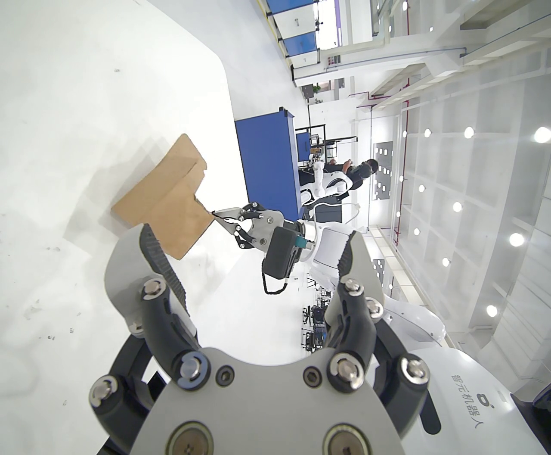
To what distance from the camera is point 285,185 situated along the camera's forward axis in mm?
1133

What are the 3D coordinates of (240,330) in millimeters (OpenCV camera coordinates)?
(-351, 1243, 2618)

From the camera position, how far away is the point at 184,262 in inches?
16.21

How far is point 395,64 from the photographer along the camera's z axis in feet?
16.656

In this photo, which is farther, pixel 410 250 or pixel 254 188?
pixel 410 250

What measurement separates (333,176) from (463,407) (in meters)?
2.425

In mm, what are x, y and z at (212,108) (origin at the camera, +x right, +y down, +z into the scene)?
(-150, -335, 545)

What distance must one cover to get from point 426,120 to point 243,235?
825.3 centimetres

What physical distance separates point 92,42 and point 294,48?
6.409 m

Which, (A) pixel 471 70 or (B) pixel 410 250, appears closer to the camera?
(A) pixel 471 70

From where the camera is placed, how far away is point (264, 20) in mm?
3898

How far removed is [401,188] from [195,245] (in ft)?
27.745

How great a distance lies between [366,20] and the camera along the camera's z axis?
492.4cm

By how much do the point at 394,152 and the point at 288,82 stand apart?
436.3cm

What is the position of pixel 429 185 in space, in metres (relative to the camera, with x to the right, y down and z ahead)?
(4.928, -1.470, 6.102)

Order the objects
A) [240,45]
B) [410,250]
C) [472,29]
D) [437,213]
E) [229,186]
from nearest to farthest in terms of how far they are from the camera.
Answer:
[229,186] → [240,45] → [472,29] → [437,213] → [410,250]

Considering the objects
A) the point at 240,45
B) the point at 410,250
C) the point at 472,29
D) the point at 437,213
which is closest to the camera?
the point at 240,45

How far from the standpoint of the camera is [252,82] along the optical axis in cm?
307.5

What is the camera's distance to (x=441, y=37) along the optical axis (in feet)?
13.601

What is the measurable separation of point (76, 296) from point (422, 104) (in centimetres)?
876.1

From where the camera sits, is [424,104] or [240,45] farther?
[424,104]

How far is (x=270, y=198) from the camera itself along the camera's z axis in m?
1.176

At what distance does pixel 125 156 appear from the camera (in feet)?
0.963
